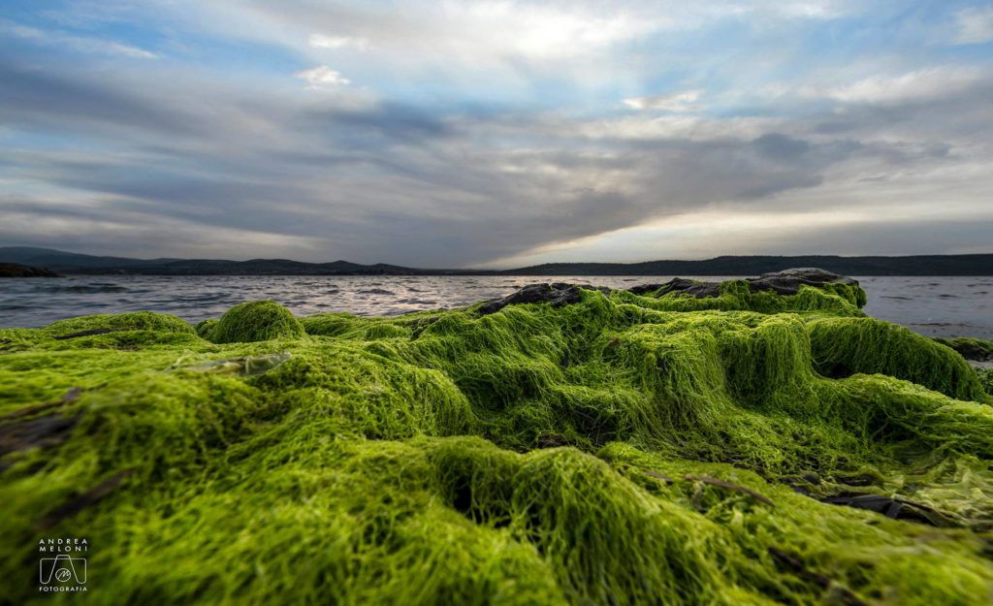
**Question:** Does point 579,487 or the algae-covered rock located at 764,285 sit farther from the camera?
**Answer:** The algae-covered rock located at 764,285 is farther.

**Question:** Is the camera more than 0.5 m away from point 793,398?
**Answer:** Yes

